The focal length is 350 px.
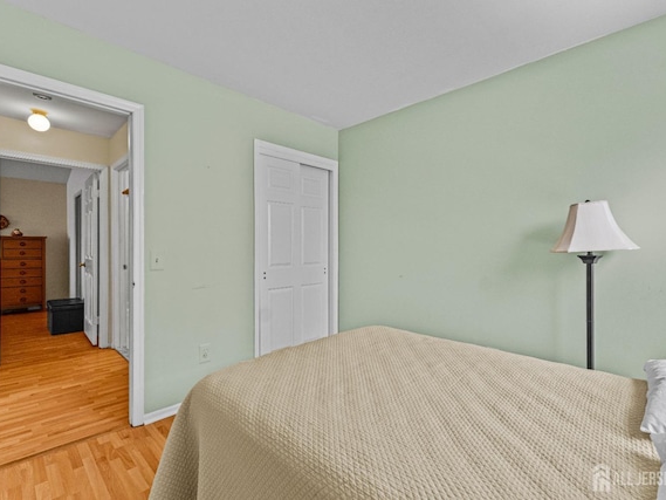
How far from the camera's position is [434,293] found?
112 inches

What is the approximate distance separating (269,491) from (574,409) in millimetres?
953

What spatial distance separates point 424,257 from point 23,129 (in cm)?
400

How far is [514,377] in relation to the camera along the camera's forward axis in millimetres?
1363

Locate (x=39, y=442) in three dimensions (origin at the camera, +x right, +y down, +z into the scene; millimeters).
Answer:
(-1709, 1118, 2085)

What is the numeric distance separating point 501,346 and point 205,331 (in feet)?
7.09

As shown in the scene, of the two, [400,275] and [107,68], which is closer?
[107,68]

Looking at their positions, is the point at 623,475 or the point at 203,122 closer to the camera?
the point at 623,475

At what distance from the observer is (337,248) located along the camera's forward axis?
3.63 meters

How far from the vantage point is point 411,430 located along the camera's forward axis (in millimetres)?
973

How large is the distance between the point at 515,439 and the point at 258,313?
7.62 feet

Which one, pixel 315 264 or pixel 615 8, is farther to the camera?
pixel 315 264

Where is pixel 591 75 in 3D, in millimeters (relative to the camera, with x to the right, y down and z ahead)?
(1548, -1043, 2049)

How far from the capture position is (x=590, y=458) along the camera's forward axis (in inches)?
32.5

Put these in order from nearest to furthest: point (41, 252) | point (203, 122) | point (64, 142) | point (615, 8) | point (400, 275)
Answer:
point (615, 8) < point (203, 122) < point (400, 275) < point (64, 142) < point (41, 252)

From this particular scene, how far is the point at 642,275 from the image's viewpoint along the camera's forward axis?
1.90 m

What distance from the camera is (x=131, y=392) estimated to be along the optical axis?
7.48ft

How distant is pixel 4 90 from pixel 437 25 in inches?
127

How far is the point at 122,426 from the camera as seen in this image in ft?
7.42

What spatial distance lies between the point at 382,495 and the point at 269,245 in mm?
2513

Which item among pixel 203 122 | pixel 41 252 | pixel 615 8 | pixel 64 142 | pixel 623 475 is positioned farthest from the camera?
pixel 41 252

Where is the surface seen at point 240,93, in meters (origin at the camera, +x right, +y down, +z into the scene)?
(-0.73, -1.25, 2.81)

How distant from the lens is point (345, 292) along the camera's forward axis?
3.60m
